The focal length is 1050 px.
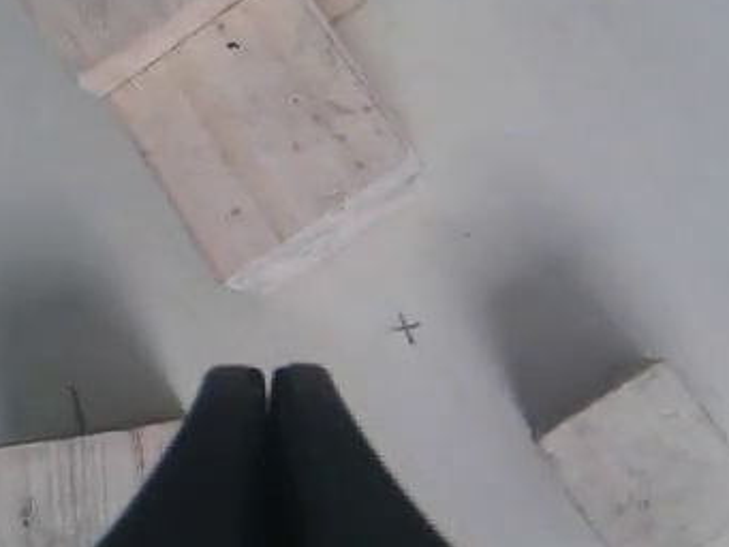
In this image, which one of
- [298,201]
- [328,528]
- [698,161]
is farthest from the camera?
[698,161]

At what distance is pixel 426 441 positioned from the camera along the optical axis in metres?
0.313

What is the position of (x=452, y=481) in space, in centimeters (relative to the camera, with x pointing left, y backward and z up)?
(-2.4, -31.2, -5.8)

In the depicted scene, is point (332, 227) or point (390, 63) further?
point (390, 63)

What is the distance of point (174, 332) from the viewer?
1.069 ft

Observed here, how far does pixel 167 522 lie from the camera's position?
8.5cm

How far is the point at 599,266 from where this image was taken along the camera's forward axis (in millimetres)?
308

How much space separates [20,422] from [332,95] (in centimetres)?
15.5

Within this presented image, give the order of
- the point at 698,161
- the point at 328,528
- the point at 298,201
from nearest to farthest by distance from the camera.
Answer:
the point at 328,528, the point at 298,201, the point at 698,161

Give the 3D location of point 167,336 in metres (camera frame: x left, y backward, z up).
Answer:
(0.061, -0.326, -0.020)

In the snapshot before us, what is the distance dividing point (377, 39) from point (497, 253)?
74mm

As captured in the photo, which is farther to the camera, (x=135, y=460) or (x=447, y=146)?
(x=447, y=146)

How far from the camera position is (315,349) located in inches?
12.57

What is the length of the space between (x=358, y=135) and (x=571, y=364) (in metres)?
0.097

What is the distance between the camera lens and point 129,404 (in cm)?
32.7

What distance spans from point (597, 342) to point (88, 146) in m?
0.167

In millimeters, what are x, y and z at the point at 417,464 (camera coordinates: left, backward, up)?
(-15, -313, -54)

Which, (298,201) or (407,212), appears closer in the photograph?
(298,201)

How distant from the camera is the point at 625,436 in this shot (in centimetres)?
26.9

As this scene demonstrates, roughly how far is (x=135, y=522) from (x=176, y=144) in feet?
0.619

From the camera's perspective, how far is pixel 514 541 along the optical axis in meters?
0.308

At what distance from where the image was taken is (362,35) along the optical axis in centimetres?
32.1

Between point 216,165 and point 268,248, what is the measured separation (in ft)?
0.082
